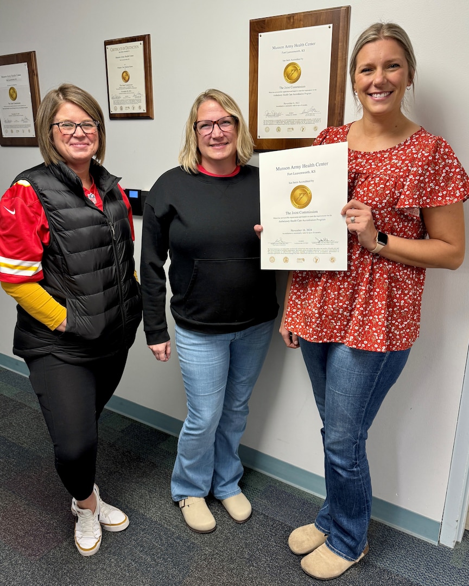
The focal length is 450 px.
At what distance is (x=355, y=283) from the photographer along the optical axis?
4.38 feet

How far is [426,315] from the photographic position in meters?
1.58

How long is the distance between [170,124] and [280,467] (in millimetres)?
1635

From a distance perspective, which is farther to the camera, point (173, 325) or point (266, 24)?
point (173, 325)

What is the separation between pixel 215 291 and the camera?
1533 millimetres

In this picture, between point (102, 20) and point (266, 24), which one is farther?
point (102, 20)

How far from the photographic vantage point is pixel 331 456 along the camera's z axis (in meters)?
1.48

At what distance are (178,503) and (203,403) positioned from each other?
0.58 metres

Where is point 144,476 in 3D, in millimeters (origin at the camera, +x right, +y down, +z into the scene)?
(-418, 850, 2094)

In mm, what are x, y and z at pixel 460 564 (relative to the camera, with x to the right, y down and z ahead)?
(828, 993, 1657)

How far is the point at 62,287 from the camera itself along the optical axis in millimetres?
1475

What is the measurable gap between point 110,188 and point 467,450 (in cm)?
157

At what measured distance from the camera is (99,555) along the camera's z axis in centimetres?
168

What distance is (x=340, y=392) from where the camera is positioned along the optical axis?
4.59 ft

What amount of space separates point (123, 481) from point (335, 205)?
1.57m

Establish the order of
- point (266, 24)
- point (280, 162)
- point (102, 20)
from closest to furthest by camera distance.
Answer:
point (280, 162)
point (266, 24)
point (102, 20)

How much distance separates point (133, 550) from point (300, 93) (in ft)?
5.90

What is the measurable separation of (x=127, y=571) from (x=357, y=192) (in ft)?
4.94

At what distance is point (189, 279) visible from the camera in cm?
156

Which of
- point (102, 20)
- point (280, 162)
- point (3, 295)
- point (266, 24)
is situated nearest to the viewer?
point (280, 162)

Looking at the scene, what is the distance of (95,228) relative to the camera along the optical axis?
1482 mm

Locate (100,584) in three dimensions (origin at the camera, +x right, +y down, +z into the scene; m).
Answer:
(-0.46, 1.01, 1.56)
